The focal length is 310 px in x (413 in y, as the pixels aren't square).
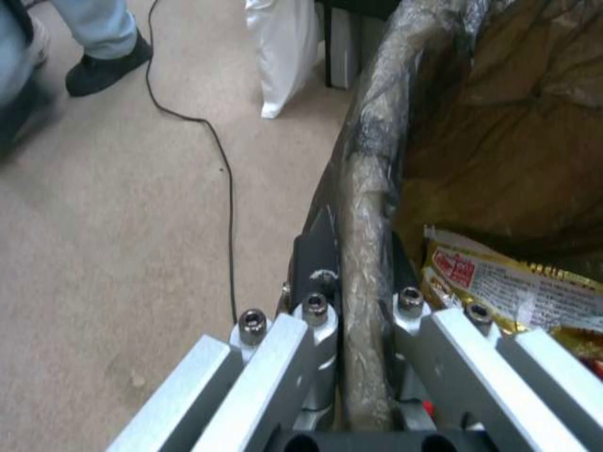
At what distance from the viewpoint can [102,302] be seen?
57.8 cm

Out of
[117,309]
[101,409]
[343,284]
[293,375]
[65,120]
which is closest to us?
[293,375]

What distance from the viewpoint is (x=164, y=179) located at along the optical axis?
2.422 feet

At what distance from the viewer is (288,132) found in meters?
0.79

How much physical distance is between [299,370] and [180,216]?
0.65 meters

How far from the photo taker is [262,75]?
800 mm

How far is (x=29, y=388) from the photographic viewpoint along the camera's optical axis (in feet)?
1.66

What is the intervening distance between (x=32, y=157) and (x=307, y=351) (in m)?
1.05

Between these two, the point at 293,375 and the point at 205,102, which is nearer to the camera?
the point at 293,375

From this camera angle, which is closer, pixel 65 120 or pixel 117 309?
pixel 117 309

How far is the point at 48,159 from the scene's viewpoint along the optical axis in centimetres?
80.8

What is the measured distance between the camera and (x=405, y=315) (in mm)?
96

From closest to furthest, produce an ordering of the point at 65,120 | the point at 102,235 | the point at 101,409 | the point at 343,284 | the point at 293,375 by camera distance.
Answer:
1. the point at 293,375
2. the point at 343,284
3. the point at 101,409
4. the point at 102,235
5. the point at 65,120

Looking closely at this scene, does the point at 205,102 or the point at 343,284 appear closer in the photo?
the point at 343,284

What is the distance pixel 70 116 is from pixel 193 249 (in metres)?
0.62

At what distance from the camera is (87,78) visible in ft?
3.16

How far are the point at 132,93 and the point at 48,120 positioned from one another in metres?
0.24

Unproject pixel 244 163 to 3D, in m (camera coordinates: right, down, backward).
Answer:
(-0.140, -0.117, -0.747)

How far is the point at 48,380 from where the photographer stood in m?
0.51

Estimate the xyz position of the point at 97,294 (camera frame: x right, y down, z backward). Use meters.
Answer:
(-0.398, 0.096, -0.589)

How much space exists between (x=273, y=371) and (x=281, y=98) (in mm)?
787

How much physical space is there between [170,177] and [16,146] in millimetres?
500

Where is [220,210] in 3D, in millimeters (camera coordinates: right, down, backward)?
(-180, -29, -674)
